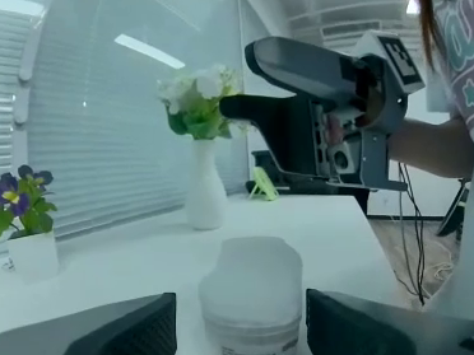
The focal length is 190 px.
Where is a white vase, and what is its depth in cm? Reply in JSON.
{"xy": [205, 204], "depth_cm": 41.6}
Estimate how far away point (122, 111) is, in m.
0.492
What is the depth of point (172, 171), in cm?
68.4
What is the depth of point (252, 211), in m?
0.592
